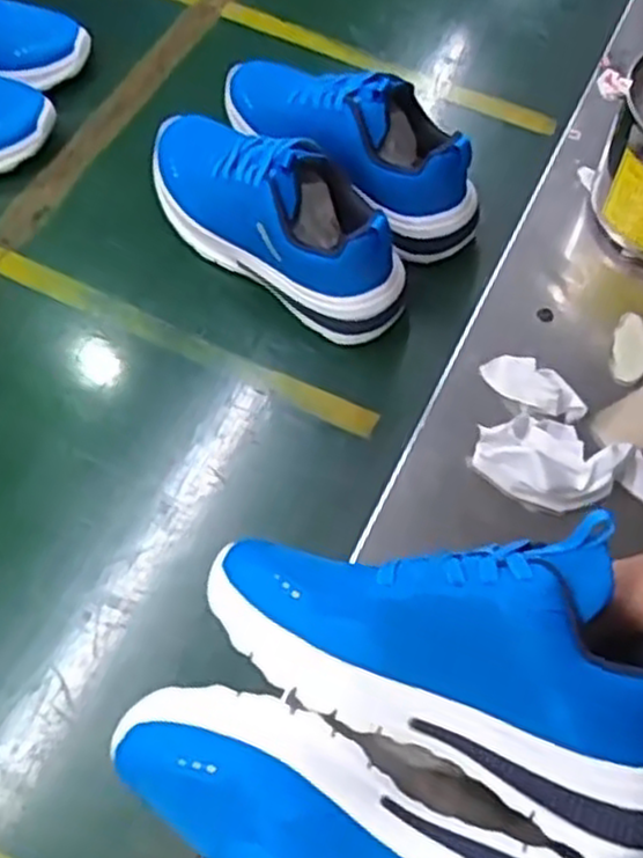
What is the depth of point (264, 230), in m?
0.61
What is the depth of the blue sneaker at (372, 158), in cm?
67.8
